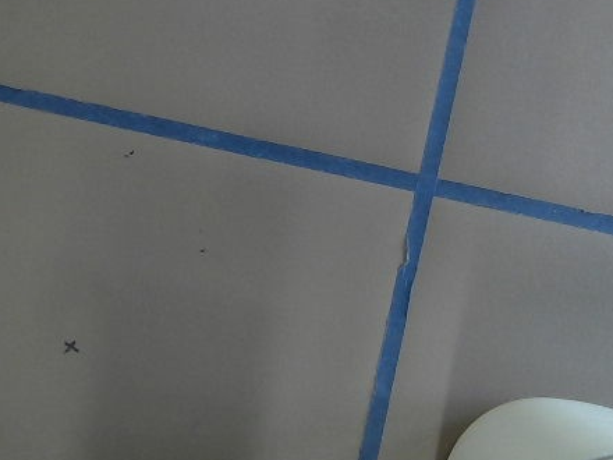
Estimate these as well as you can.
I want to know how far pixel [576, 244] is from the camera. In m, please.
0.344 metres.
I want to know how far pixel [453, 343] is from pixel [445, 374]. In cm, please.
1.7 centimetres.
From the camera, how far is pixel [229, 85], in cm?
35.0 centimetres.
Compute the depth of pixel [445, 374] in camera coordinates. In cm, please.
34.3 centimetres.
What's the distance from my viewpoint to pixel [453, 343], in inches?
13.5 inches.
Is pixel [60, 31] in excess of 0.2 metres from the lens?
Yes.
